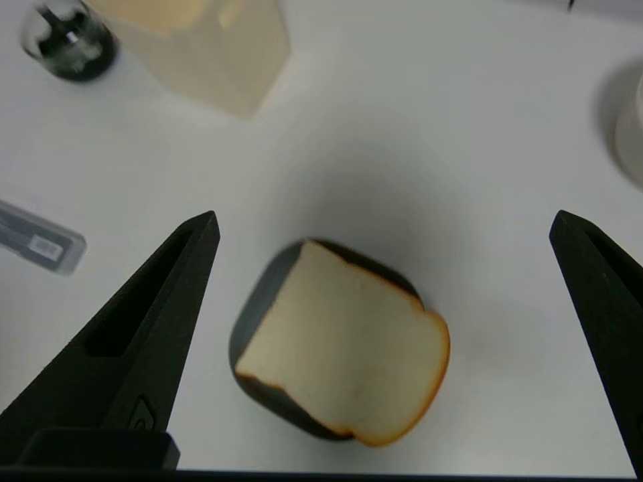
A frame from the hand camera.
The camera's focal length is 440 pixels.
Is the bread at <342, 348> nearer to the camera than pixel <23, 172>, or the other way round?
=> the bread at <342, 348>
Does the camera see pixel <450, 430> from a shorter distance than pixel <462, 72>?
=> yes
Depth to pixel <38, 77>, please. I need it in metres. A rough figure will do.
=> ~0.49 meters
what depth is pixel <157, 91> at
I need it in metres. A rough figure will do.
=> ~0.46 meters
Range to pixel <476, 104>? I need it in metres. A rough figure will do.
=> ~0.38 meters
How far does the camera sit from pixel <492, 63>? I need it in metres. A rough figure will do.
=> ~0.39 meters
I want to know how far the bread at <342, 348> is from pixel <157, 91>. I need it in metres. A rough figure will do.
=> ~0.33 meters
